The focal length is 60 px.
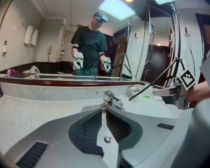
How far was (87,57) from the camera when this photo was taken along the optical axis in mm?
756

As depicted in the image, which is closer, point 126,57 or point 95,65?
point 126,57

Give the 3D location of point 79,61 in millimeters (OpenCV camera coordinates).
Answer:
(-249, -216, 523)

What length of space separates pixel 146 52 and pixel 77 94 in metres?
1.05

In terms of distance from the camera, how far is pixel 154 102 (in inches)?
18.06

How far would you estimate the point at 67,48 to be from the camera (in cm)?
149.6

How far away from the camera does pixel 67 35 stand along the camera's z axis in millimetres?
1290

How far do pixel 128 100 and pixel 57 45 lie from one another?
1.86 m

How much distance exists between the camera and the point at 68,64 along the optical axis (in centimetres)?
174.6

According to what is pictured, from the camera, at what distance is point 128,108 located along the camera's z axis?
37.1 cm

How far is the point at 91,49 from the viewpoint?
0.74 m

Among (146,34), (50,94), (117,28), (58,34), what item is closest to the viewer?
(50,94)

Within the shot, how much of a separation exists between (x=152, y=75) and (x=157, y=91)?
699 mm

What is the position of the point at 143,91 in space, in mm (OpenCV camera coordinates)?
(288, 56, 397)

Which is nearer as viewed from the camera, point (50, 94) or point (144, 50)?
point (50, 94)

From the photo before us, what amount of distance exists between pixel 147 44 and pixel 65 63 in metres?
2.23

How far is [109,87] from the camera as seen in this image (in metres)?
0.41

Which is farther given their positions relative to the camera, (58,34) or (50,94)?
(58,34)

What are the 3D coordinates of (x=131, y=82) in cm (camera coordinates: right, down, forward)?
(23.7, -1.2, 51.0)

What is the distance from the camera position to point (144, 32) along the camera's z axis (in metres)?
0.67

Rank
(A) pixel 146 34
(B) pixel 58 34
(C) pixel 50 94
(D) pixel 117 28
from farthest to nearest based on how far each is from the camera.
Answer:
1. (D) pixel 117 28
2. (B) pixel 58 34
3. (A) pixel 146 34
4. (C) pixel 50 94

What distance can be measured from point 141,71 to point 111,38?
1.48 m

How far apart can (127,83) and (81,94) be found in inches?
14.88
